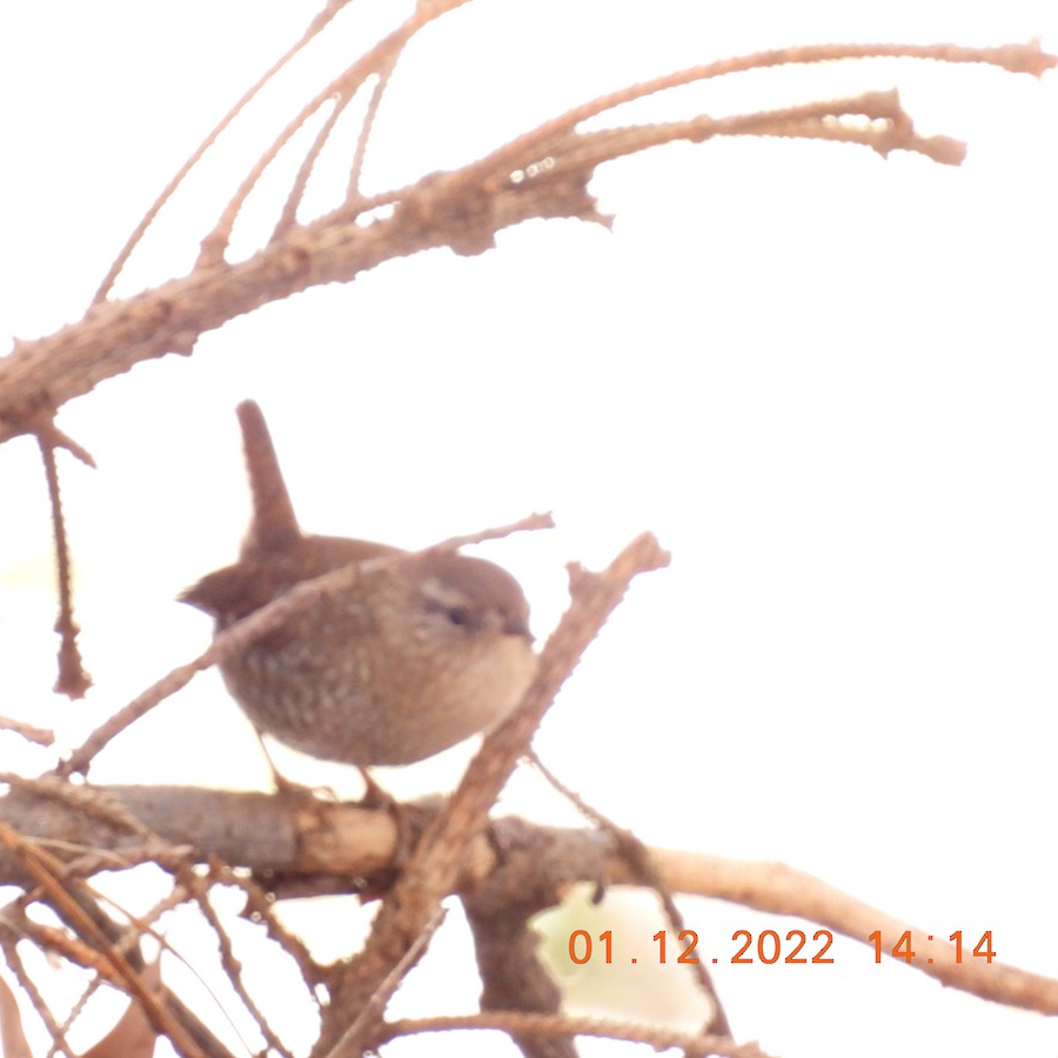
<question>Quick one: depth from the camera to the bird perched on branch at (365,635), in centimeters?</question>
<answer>about 56.1 centimeters</answer>
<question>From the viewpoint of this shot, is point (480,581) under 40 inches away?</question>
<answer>yes</answer>
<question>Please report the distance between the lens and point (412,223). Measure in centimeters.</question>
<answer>about 35.5 centimeters</answer>
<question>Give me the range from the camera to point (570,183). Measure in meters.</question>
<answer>about 0.360 meters</answer>
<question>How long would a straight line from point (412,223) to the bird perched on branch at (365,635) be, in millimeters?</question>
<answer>about 218 millimeters</answer>
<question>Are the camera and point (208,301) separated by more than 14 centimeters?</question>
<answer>yes</answer>
